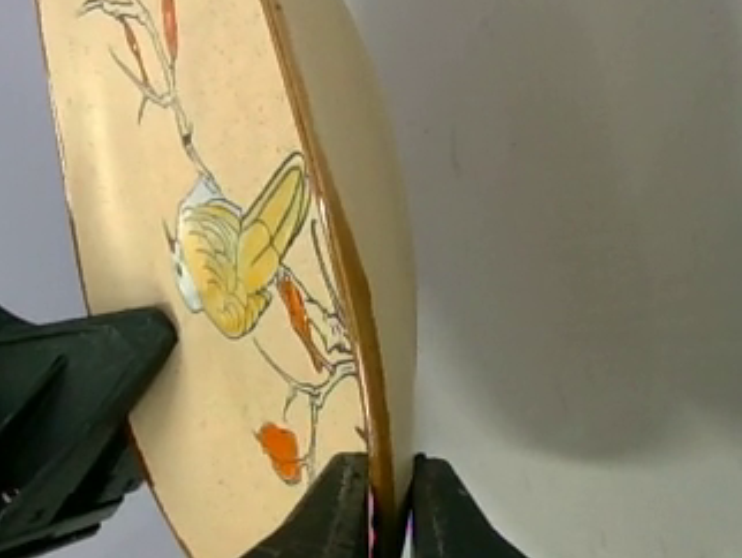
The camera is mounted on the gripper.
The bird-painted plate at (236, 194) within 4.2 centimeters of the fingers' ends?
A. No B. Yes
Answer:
A.
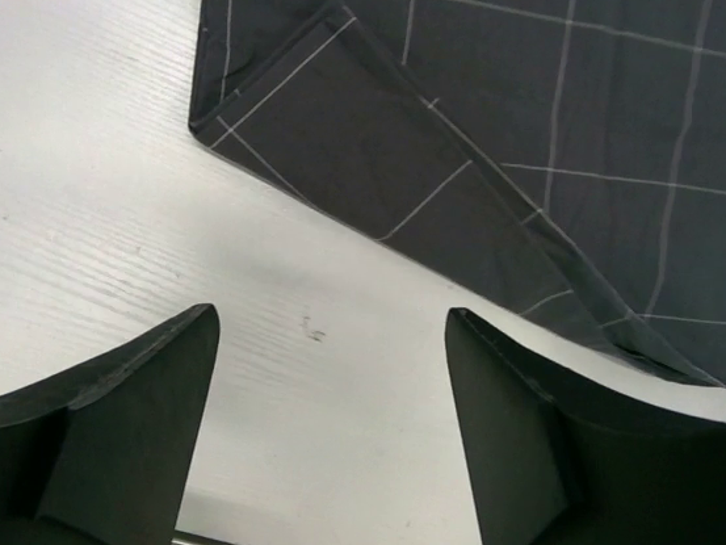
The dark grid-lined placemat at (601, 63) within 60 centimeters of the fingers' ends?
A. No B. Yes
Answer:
B.
